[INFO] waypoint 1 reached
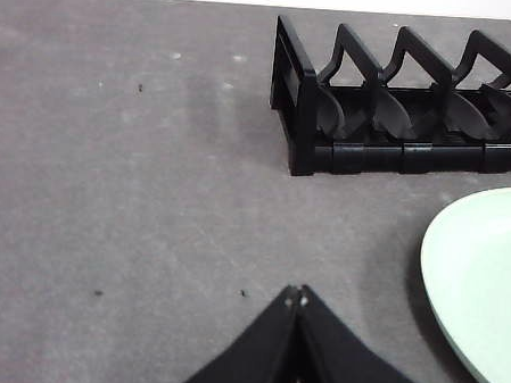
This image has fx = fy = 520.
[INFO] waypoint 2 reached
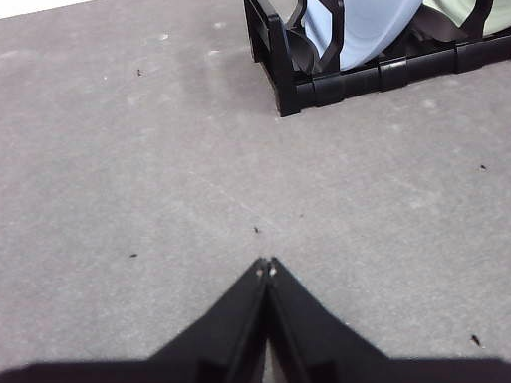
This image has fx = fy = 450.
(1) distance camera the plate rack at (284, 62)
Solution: 33.3 cm
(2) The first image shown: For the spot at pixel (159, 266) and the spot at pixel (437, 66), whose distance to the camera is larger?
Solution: the spot at pixel (437, 66)
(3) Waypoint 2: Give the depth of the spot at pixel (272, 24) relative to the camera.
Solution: 31.0 cm
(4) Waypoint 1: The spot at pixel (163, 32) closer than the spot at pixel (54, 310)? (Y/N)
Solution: N
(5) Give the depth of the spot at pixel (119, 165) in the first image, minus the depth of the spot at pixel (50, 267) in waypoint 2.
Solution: 9.5 cm
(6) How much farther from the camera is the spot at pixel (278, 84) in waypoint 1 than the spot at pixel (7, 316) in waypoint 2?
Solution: 19.3 cm
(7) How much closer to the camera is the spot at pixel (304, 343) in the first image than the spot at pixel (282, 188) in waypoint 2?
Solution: 18.9 cm
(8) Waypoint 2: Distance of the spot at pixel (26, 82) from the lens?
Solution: 47.0 cm
